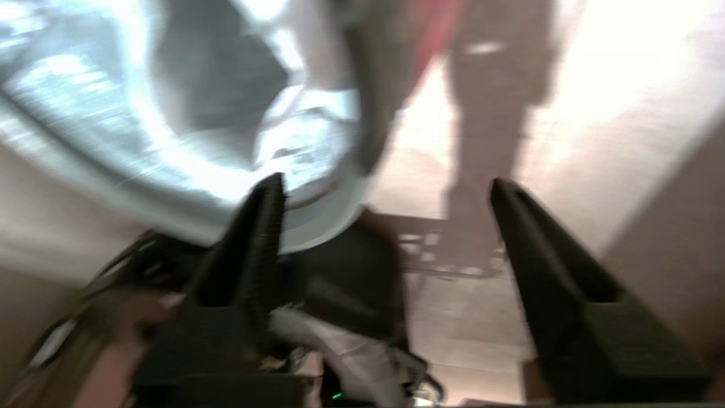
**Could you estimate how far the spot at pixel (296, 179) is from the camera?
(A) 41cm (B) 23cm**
B

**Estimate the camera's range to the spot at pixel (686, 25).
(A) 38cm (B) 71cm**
A

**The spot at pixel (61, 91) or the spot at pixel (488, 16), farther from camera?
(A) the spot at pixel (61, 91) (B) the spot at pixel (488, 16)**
B

